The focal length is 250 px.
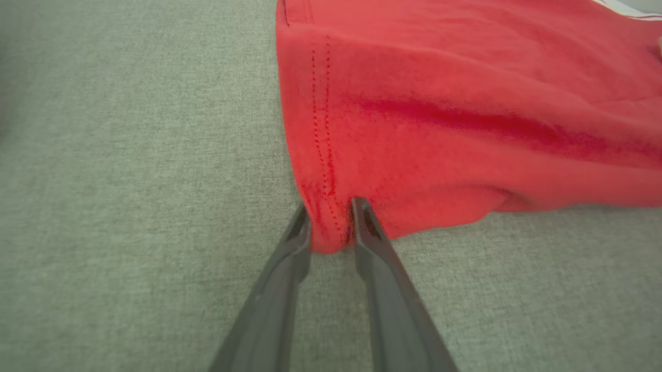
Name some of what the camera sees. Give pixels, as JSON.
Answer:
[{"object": "garment", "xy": [439, 103]}]

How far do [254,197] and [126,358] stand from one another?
66mm

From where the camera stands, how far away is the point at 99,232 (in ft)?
0.30

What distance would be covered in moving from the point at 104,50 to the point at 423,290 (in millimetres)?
205

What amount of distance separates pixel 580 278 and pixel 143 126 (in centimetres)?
19.5

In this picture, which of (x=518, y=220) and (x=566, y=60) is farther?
(x=566, y=60)

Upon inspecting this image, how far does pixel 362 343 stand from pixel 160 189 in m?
0.10

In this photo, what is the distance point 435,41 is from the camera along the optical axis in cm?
16.2

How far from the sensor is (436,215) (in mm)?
97

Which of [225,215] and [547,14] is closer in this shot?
[225,215]

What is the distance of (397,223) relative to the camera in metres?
0.10

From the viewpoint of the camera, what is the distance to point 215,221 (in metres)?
0.10

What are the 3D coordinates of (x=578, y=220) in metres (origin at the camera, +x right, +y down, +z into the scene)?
(0.107, 0.018, 0.104)

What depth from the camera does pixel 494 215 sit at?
0.338 feet

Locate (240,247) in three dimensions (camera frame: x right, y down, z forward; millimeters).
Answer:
(-33, 25, 93)

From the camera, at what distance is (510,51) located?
0.16 meters

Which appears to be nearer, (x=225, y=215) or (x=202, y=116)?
(x=225, y=215)

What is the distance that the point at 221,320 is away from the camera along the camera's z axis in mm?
83
